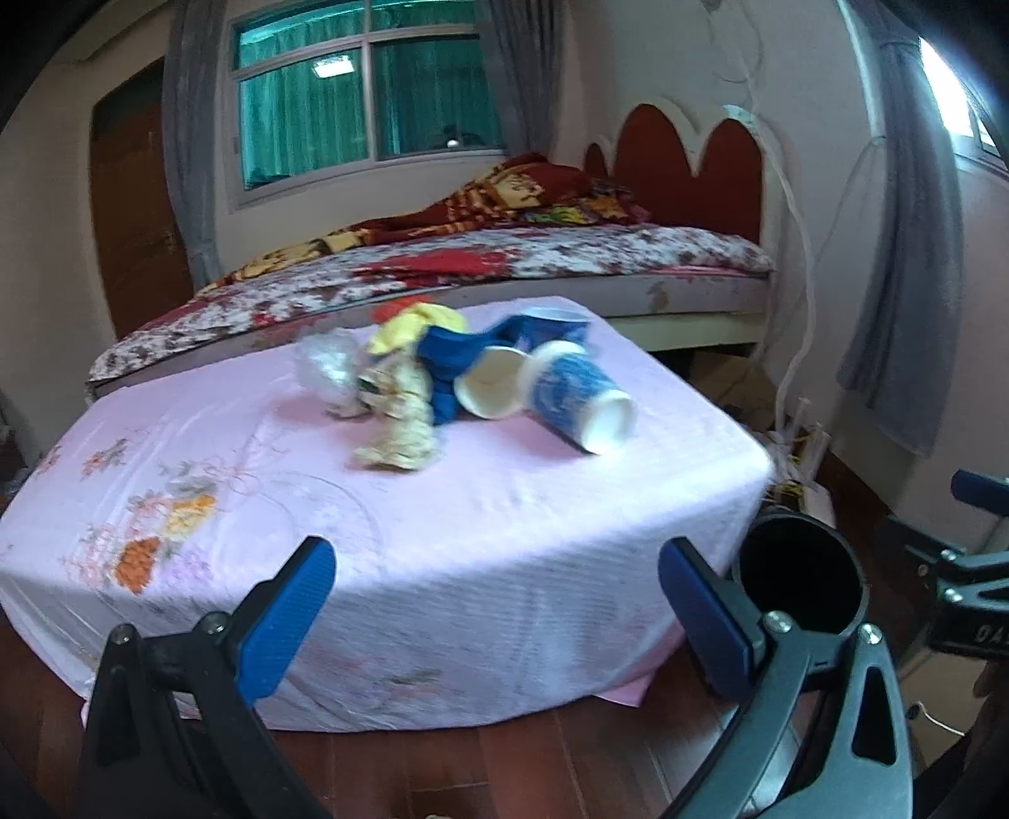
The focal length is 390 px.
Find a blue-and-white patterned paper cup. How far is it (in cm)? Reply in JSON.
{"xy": [572, 396], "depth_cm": 28.9}
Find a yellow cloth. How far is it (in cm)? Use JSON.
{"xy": [408, 325], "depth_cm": 35.7}
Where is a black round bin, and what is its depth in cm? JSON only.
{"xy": [793, 564], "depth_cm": 46.4}
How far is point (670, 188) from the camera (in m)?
1.16
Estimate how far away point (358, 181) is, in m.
1.70
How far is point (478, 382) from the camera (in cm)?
34.8
